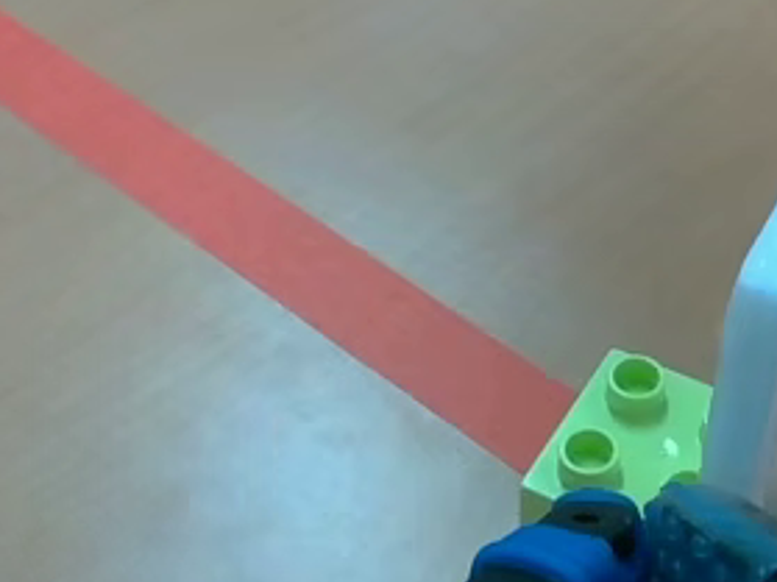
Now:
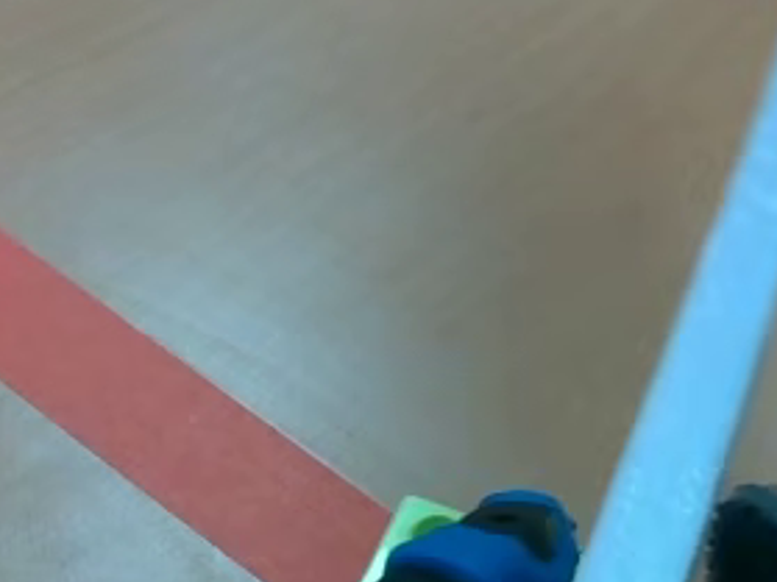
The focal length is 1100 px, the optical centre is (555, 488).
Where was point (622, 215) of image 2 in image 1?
[748, 153]
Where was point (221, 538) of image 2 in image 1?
[426, 399]
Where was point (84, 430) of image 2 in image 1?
[317, 318]
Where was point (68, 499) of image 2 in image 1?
[307, 369]
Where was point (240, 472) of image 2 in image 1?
[439, 350]
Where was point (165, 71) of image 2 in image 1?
[367, 45]
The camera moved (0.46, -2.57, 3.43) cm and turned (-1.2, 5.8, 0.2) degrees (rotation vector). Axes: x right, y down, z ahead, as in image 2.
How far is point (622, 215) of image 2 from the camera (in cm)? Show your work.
Match in image 1: (748, 153)
Lens distortion: small
With the camera's turn undone = (748, 153) rotated by (1.2, -5.8, -0.2) degrees = (635, 132)
Disparity in y = 132 - 215 = -83 px
Pixels from centre = 132 - 488 = -356 px
Depth = (focal length * move down - pixels from centre * move ahead) / disparity = (1100 * (-2.57) - (-356) * 3.43) / (-83) = (-2827 - (-1221.08)) / (-83) = -1605.92 / (-83) = 19.3 cm
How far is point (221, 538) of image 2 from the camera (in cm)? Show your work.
Match in image 1: (426, 399)
Lens distortion: small
With the camera's turn undone = (426, 399) rotated by (1.2, -5.8, -0.2) degrees = (311, 375)
Disparity in y = 375 - 538 = -163 px
Pixels from centre = 375 - 488 = -113 px
Depth = (focal length * move down - pixels from centre * move ahead) / disparity = (1100 * (-2.57) - (-113) * 3.43) / (-163) = (-2827 - (-387.59)) / (-163) = -2439.41 / (-163) = 15.0 cm
